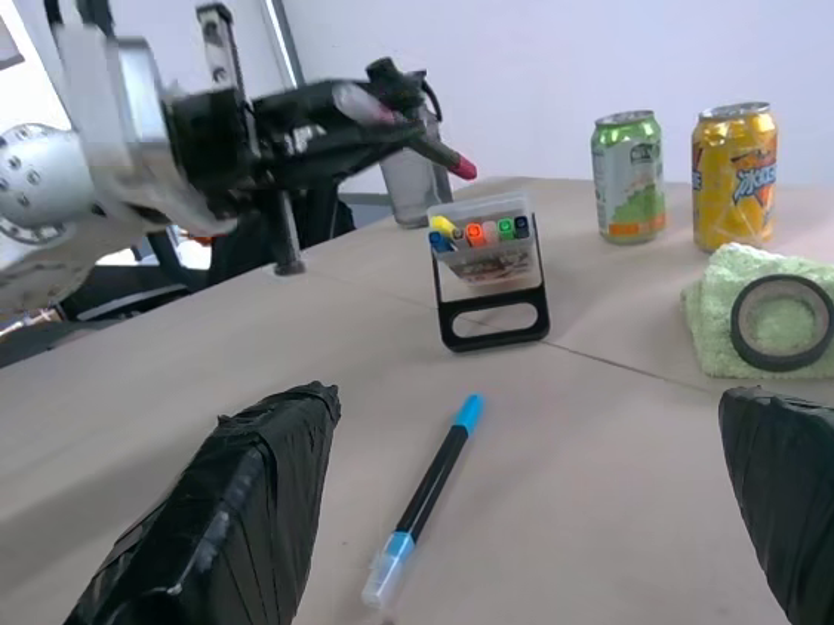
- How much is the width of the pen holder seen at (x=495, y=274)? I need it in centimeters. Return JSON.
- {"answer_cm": 7.8}
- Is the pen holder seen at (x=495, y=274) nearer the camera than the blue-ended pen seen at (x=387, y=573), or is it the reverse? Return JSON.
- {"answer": "blue-ended pen"}
